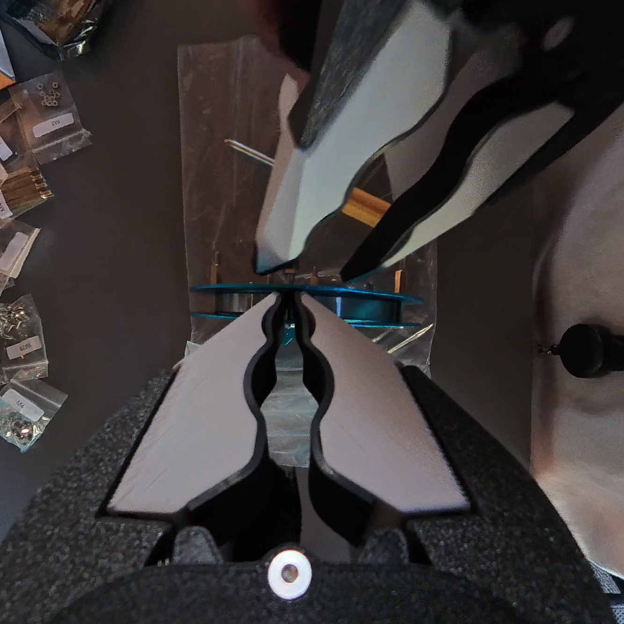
The z-distance from the camera to point x=541, y=594 is 53 mm.
The z-distance from the camera to point x=544, y=173 is 280 mm.
The z-distance from the camera to point x=479, y=154 is 127 mm.
The z-distance from the camera to point x=177, y=348 is 269 mm.
The z-distance from the camera to point x=351, y=318 is 154 mm.
The z-distance from the camera to point x=86, y=408 is 273 mm.
Point x=92, y=349 lies at roughly 273 mm from the camera.
From point x=177, y=348 to point x=544, y=173 it is 291 mm.
